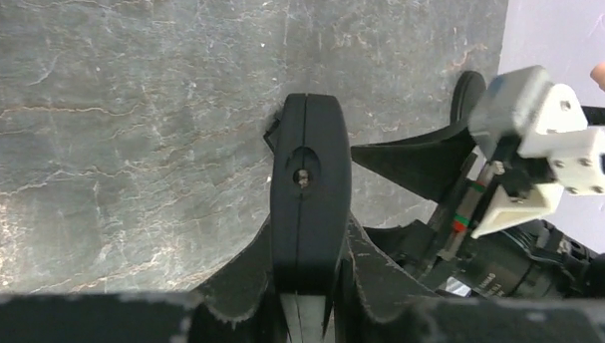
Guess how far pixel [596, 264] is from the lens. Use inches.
approx. 8.3 in
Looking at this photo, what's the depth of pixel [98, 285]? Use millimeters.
approx. 233 mm
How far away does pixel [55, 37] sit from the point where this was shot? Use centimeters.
approx. 19.7 cm
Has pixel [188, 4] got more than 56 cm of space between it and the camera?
no
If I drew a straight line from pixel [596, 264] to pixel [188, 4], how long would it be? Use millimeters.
approx. 260 mm
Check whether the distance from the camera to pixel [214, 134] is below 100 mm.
no
